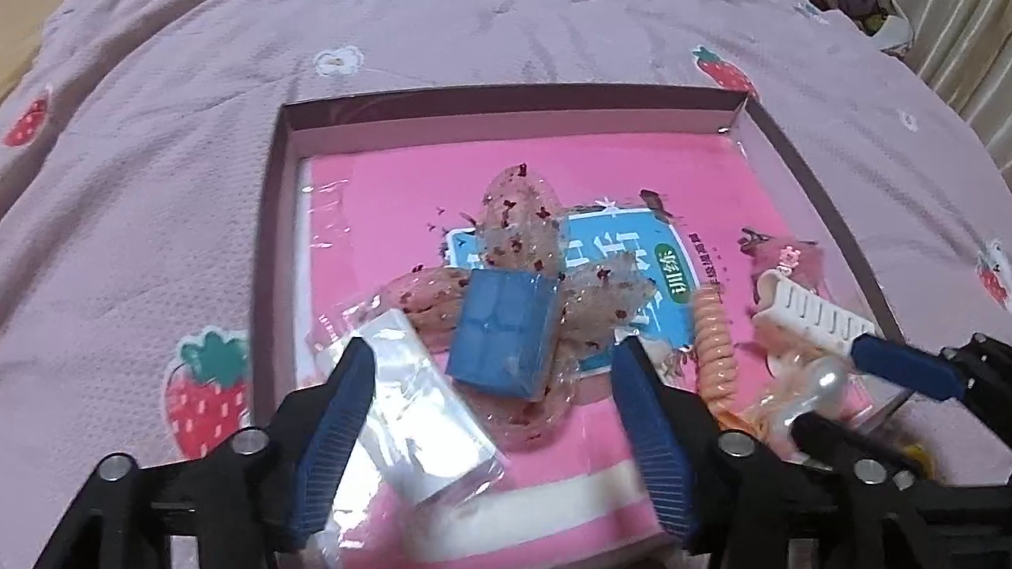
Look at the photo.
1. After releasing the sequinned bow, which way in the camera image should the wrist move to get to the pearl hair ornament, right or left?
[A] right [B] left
A
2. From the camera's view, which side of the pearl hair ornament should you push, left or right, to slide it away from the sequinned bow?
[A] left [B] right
A
